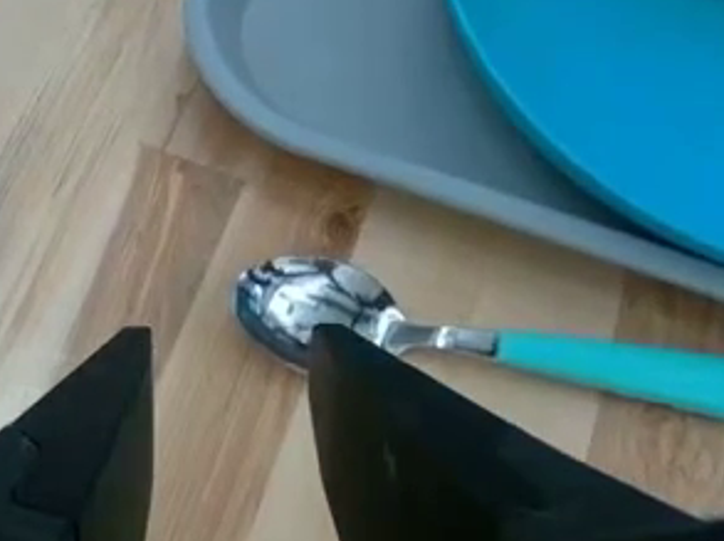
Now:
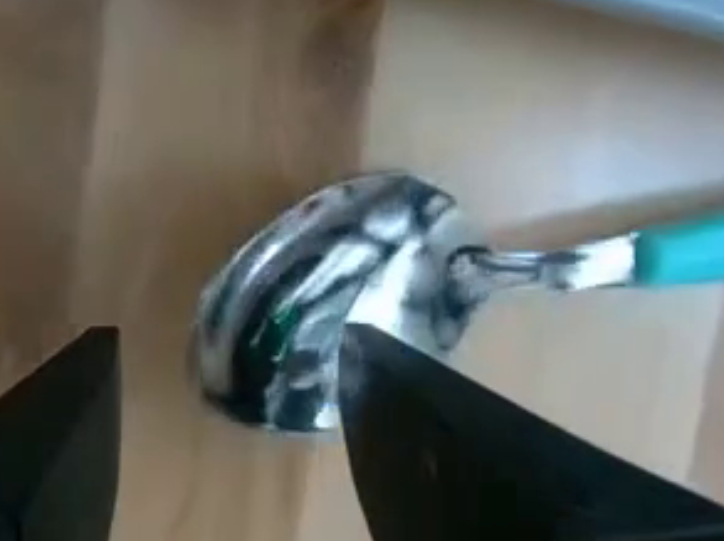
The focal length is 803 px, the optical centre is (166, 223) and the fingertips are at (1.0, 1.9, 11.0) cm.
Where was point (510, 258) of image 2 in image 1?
[418, 324]
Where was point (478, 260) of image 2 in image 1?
[401, 324]
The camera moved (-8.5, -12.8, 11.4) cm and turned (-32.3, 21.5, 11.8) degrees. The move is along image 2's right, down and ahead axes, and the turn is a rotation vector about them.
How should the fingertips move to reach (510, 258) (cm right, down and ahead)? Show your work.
Same point in image 1: (418, 324)
Lens distortion: small
Without the rotation = (418, 324) rotated by (32.3, -21.5, -11.8) degrees = (78, -176)
Shift in y = -176 - 258 = -434 px
Pixels from centre = -176 - 223 = -399 px
Depth = (focal length * move down - pixels from centre * move ahead) / shift = (803 * (-12.8) - (-399) * 11.4) / (-434) = (-10278.4 - (-4548.6)) / (-434) = -5729.8 / (-434) = 13.2 cm
Right of the camera = (x - centre x) * depth / focal length = (510 - 166) * 13.2 / 803 = 5.7 cm
Down from the camera = (y - centre y) * depth / focal length = (258 - 223) * 13.2 / 803 = 0.6 cm
Offset = (right, down, depth) - fingertips = (5.7, 0.6, 13.2) - (1.0, 1.9, 11.0) = (4.7, -1.3, 2.2) cm
Between the fingers? no
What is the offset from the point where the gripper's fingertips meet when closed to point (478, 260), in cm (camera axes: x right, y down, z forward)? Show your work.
Same point in image 1: (401, 324)
Lens distortion: small
Without the rotation = (401, 324) rotated by (32.3, -21.5, -11.8) degrees = (61, -174)
Shift in y = -174 - 260 = -434 px
Pixels from centre = -174 - 223 = -397 px
Depth = (focal length * move down - pixels from centre * move ahead) / shift = (803 * (-12.8) - (-397) * 11.4) / (-434) = (-10278.4 - (-4525.8)) / (-434) = -5752.6 / (-434) = 13.3 cm
Right of the camera = (x - centre x) * depth / focal length = (478 - 166) * 13.3 / 803 = 5.2 cm
Down from the camera = (y - centre y) * depth / focal length = (260 - 223) * 13.3 / 803 = 0.6 cm
Offset = (right, down, depth) - fingertips = (5.2, 0.6, 13.3) - (1.0, 1.9, 11.0) = (4.2, -1.3, 2.3) cm
Between the fingers? no
